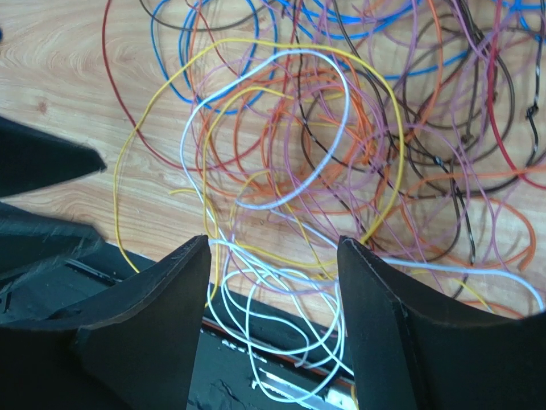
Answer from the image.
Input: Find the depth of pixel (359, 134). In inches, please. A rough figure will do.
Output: ~9 in.
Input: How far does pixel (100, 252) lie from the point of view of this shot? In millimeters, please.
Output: ~362 mm.
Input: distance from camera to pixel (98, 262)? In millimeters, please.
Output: ~364 mm.
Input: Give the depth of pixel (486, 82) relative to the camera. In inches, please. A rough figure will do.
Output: ~8 in.
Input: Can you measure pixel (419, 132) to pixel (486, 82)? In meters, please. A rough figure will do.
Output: ~0.05 m.
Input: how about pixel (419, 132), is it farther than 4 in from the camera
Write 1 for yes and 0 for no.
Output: 1
